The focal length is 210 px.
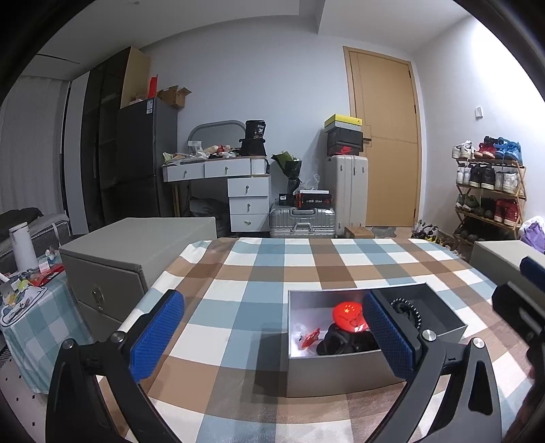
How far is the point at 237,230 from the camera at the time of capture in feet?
5.93

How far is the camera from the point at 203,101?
6.098ft

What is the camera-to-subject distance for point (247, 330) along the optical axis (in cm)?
24.5

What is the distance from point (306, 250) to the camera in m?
0.49

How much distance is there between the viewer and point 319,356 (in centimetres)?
13.3

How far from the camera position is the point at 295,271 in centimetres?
40.0

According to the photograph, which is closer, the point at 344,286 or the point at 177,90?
the point at 344,286

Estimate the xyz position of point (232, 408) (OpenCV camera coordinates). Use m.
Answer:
(-0.037, 0.157, 0.137)

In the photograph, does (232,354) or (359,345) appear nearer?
(359,345)

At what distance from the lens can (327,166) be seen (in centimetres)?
185.9

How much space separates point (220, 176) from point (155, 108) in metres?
0.96

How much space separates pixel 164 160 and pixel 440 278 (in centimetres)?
214.2

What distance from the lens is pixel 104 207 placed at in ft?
5.96

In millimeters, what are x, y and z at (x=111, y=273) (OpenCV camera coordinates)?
(-336, 83, 335)

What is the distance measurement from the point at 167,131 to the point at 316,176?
154.0 centimetres

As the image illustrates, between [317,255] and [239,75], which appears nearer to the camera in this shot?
[317,255]

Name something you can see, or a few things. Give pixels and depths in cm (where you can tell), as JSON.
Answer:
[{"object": "grey open box", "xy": [344, 373], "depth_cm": 13.6}, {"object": "black bead bracelet", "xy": [407, 308]}, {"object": "red round badge", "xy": [349, 315], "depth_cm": 19.1}, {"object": "shoe rack", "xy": [491, 191]}, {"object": "checked cloth", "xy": [293, 262], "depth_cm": 43.7}, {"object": "white desk", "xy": [232, 170], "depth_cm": 162.4}]

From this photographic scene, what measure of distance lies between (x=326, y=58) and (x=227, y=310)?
8.267ft
